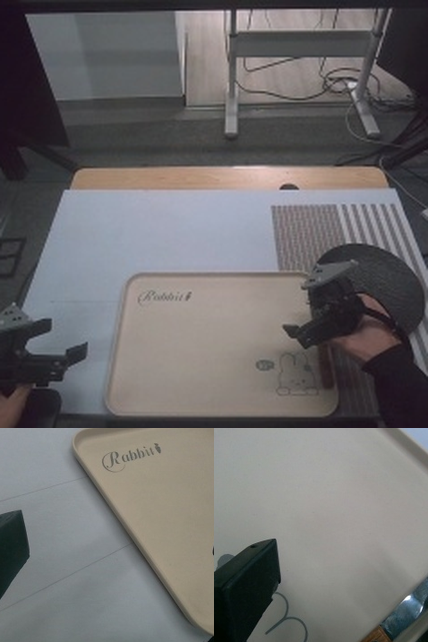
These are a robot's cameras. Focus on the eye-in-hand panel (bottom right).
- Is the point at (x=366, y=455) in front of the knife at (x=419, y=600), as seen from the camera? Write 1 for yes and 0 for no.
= 0
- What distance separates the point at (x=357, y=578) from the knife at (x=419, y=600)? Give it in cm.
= 4.6
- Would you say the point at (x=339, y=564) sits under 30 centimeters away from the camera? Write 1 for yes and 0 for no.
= 1
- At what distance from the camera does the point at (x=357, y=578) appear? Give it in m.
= 0.142
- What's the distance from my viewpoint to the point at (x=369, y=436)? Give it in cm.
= 18.0
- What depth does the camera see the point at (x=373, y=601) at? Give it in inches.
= 5.3
